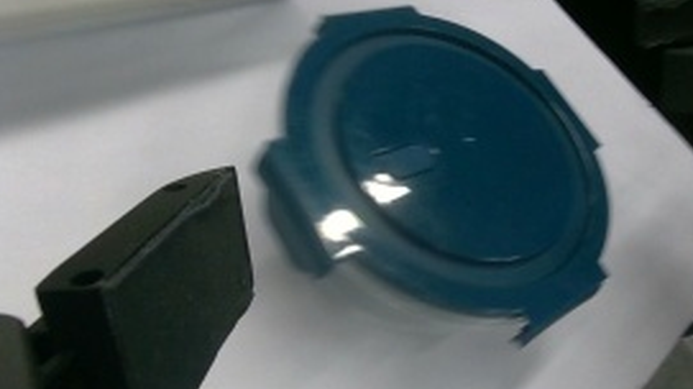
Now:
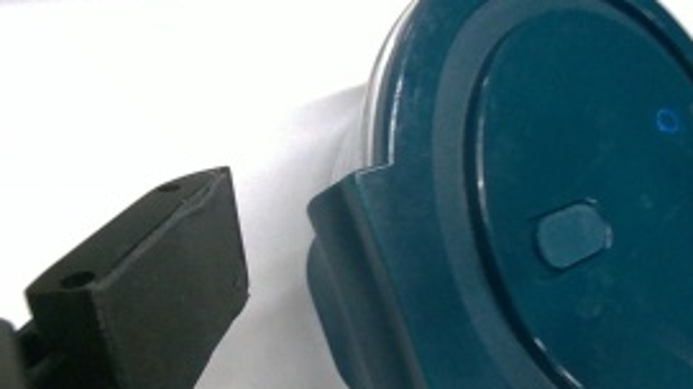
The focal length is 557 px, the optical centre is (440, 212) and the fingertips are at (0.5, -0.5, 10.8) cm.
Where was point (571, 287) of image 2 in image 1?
[412, 187]
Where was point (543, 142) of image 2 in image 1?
[384, 116]
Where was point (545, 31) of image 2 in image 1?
[383, 60]
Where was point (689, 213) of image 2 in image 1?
[504, 143]
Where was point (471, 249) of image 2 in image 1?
[342, 171]
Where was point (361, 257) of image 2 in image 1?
[277, 182]
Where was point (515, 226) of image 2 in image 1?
[367, 158]
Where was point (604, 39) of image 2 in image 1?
[424, 56]
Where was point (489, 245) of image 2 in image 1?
[353, 168]
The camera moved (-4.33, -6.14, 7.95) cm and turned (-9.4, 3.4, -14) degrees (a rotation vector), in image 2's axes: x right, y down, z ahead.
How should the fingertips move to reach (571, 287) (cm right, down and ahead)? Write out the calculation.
Same point in image 1: (412, 187)
Lens distortion: small
Without the rotation = (412, 187) rotated by (9.4, -3.4, 14) degrees = (396, 84)
Shift in y = 84 − 287 = -203 px
Pixels from centre = 84 − 212 = -128 px
Depth = (focal length × move down − pixels from centre × move ahead) ÷ shift = (557 × (-6.14) − (-128) × 7.95) ÷ (-203) = (-3419.98 − (-1017.6)) ÷ (-203) = -2402.38 ÷ (-203) = 11.8 cm
Right of the camera = (x − centre x) × depth ÷ focal length = (571 − 440) × 11.8 ÷ 557 = 2.8 cm
Down from the camera = (y − centre y) × depth ÷ focal length = (287 − 212) × 11.8 ÷ 557 = 1.6 cm
From the fingertips = (right, down, depth) − fingertips = (2.8, 1.6, 11.8) − (0.5, -0.5, 10.8) = (2.3, 2.1, 1.0) cm
Would the fingertips close on that exact spot? no
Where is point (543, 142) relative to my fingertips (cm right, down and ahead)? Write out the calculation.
Same point in image 1: (384, 116)
Lens distortion: small
Without the rotation = (384, 116) rotated by (9.4, -3.4, 14) degrees = (385, 3)
Shift in x = 385 − 543 = -158 px
Pixels from centre = 385 − 440 = -55 px
Depth = (focal length × move right − pixels from centre × move ahead) ÷ shift = (557 × (-4.33) − (-55) × 7.95) ÷ (-158) = (-2411.81 − (-437.25)) ÷ (-158) = -1974.56 ÷ (-158) = 12.5 cm
Right of the camera = (x − centre x) × depth ÷ focal length = (543 − 440) × 12.5 ÷ 557 = 2.3 cm
Down from the camera = (y − centre y) × depth ÷ focal length = (142 − 212) × 12.5 ÷ 557 = -1.6 cm
From the fingertips = (right, down, depth) − fingertips = (2.3, -1.6, 12.5) − (0.5, -0.5, 10.8) = (1.8, -1.1, 1.7) cm
Would the fingertips close on that exact spot? no
